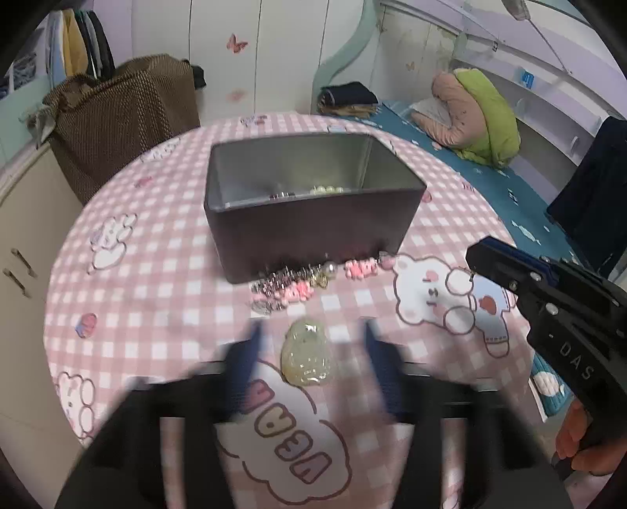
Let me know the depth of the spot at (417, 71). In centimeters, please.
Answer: Maybe 129.0 centimeters.
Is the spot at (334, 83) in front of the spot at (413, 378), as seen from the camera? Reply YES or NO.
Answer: NO
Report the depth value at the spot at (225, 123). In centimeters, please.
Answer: Estimated at 37.1 centimeters.
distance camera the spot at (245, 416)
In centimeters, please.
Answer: The depth is 11.1 centimeters.
